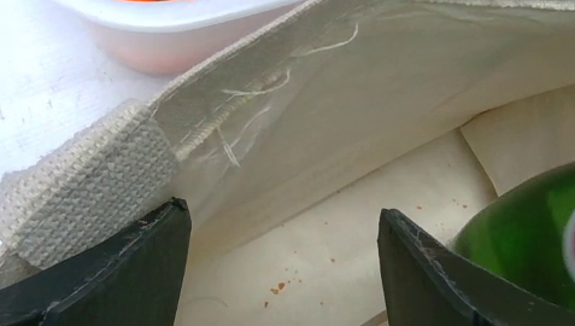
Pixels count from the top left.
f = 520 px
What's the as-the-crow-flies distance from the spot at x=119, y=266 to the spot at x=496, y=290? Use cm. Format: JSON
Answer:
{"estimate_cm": 6.7}
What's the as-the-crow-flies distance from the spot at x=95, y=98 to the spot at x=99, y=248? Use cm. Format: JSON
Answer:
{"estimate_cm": 33.0}
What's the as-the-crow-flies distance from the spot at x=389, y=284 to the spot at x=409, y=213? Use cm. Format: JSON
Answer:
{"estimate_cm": 30.8}
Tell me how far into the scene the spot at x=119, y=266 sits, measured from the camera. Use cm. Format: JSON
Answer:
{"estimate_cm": 9.9}
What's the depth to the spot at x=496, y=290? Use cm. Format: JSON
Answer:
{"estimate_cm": 8.6}
